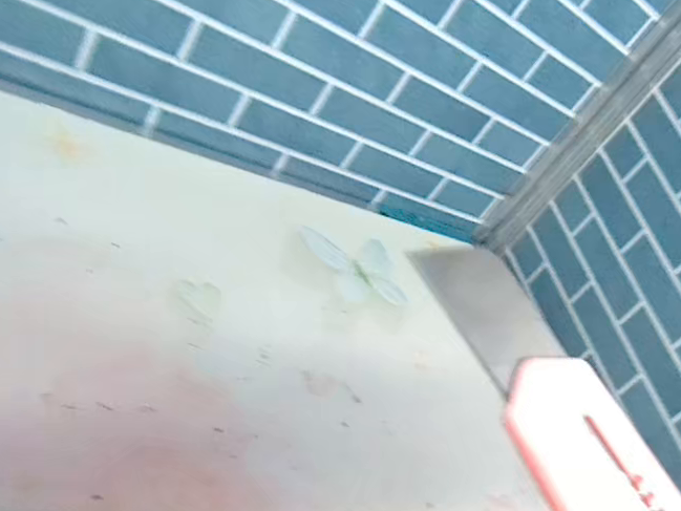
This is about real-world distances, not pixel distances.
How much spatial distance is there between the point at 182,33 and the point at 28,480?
367mm

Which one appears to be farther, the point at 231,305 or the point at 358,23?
the point at 358,23

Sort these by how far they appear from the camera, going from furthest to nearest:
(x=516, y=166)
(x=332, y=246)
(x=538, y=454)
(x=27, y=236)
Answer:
(x=516, y=166) → (x=332, y=246) → (x=27, y=236) → (x=538, y=454)

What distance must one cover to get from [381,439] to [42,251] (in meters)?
0.260

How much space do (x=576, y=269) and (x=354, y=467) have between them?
44.0 cm

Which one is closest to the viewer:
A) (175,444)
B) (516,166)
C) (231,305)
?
(175,444)

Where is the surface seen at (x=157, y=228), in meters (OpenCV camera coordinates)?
(-0.131, -0.011, 0.594)

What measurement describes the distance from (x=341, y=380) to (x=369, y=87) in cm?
28.1

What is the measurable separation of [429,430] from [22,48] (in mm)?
404

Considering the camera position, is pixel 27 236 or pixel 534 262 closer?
pixel 27 236

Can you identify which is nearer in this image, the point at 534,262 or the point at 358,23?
the point at 358,23

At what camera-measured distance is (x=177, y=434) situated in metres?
0.472

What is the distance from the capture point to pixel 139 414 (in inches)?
18.39

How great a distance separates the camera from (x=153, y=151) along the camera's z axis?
0.652m

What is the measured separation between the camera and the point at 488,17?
72.1 centimetres

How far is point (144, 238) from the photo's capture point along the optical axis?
0.577 meters

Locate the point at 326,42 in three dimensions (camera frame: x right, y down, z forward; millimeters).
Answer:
(-4, -162, 692)

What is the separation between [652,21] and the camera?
2.577ft

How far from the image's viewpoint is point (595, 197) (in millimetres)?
843

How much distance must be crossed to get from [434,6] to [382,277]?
9.00 inches

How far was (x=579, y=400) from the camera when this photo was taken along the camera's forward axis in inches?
5.96

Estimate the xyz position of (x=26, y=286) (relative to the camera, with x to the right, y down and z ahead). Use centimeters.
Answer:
(-18.6, 2.5, 49.2)

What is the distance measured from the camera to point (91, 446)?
43.6 centimetres
